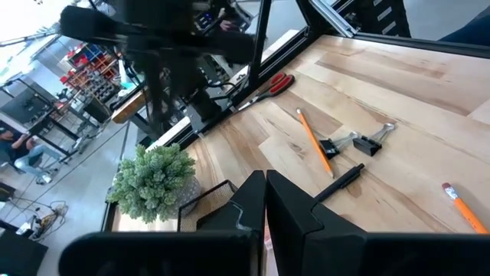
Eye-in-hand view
Without any mirroring error, which side of the gripper does the orange pencil at column 468, row 215 show up on in the camera image, right or left?

Right

Raising the minimum range of a depth filter until one of the orange pencil at column 468, row 215 or the binder clip at column 332, row 146 is dropped, which goes first?

The orange pencil

If they were matching objects, which would take up more pixels in this wrist-camera shot, the binder clip at column 332, row 146 or the orange pencil at column 468, row 215?

The orange pencil

Scanning this photo from bottom to top, which of the binder clip at column 332, row 146 or the orange pencil at column 468, row 215 do you reach last?

The binder clip

